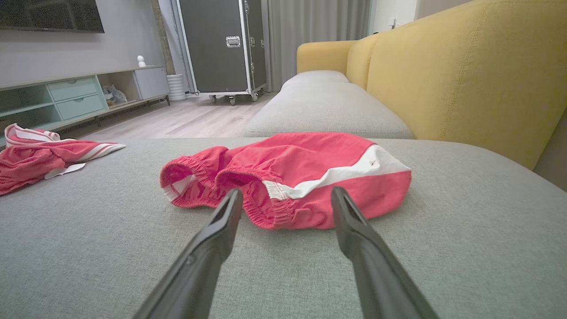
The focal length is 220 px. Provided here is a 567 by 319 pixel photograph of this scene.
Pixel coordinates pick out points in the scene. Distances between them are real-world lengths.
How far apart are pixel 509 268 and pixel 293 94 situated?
1.052 m

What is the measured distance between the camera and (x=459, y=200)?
270mm

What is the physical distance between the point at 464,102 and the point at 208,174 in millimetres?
650

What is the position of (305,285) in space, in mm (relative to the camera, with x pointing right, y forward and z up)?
(19, 186, -93)

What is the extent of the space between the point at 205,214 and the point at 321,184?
141 mm

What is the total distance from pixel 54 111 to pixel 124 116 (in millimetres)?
898

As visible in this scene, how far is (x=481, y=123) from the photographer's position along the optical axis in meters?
0.546

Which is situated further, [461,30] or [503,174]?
[461,30]

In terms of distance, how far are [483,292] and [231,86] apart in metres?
2.913

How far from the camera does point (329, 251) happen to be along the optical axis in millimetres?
212

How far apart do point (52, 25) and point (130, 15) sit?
113.5cm

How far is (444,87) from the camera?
57.4cm

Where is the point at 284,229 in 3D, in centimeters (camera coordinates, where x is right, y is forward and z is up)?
(0.1, 23.6, -5.7)

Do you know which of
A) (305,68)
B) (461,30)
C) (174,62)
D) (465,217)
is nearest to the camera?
(465,217)

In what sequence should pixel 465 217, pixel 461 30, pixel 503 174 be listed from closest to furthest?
pixel 465 217, pixel 503 174, pixel 461 30

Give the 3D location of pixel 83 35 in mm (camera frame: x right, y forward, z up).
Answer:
(-2052, 2118, 1458)

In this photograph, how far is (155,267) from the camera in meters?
0.207

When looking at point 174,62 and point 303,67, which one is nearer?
point 303,67

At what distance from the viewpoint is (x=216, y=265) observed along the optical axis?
0.245ft

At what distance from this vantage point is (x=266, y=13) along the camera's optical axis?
10.617 ft

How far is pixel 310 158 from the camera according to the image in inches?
10.27

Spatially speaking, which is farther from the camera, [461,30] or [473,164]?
[461,30]

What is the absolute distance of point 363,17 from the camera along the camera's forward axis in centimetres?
312.0
